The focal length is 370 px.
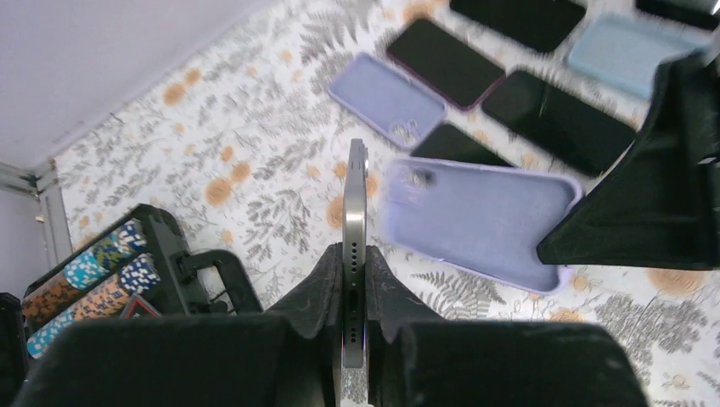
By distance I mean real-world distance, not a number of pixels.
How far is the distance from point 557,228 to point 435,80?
0.280 m

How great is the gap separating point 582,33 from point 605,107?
0.097 metres

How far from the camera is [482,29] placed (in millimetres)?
449

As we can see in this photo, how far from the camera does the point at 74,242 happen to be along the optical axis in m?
0.534

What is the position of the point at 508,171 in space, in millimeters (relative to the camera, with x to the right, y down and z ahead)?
(95, -23, 235)

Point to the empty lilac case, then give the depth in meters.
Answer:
[484,220], 0.244 meters

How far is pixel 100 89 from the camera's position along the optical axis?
0.569 m

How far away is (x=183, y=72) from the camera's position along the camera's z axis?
1.889ft

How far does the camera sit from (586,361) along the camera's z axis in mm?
32

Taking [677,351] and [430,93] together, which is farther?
[430,93]

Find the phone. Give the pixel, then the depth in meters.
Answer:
(354, 220), 0.122 meters

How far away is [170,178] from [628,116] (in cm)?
57.1

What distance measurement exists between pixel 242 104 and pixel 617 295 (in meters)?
0.503

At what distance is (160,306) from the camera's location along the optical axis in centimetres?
40.3

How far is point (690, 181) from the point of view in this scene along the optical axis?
6.65 inches

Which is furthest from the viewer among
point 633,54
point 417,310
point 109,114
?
point 109,114

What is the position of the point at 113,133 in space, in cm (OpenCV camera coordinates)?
(-39.9, -11.9, 58.0)

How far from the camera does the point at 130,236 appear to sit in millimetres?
424
